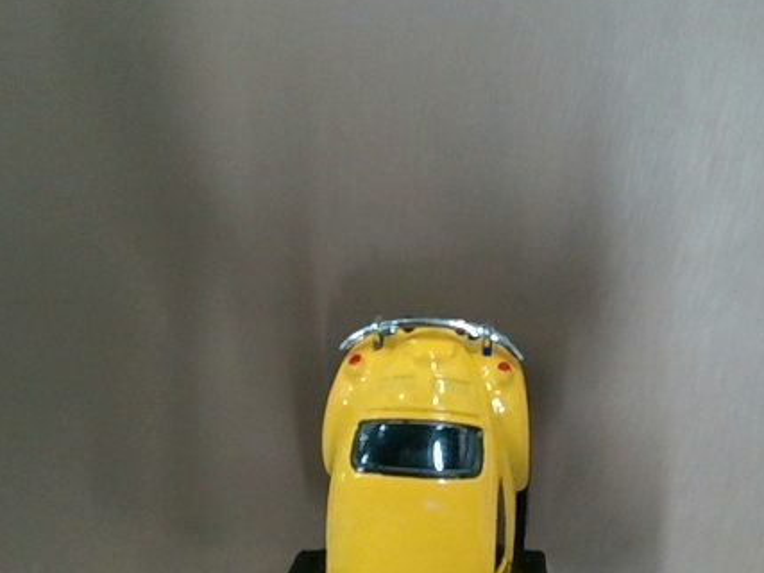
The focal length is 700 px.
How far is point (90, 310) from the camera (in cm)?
17.3
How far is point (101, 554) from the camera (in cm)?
18.4
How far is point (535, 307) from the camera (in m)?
0.161
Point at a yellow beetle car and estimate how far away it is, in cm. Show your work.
Pixel: (426, 412)
Opposite edges: (325, 532), (515, 533)
Apparent span = √((515 - 325)² + (533 - 532)²) = 190 px
Physical span ≈ 3.9 cm
Depth = focal length × physical span / apparent span = 700 × 3.9 / 190 = 14.4 cm
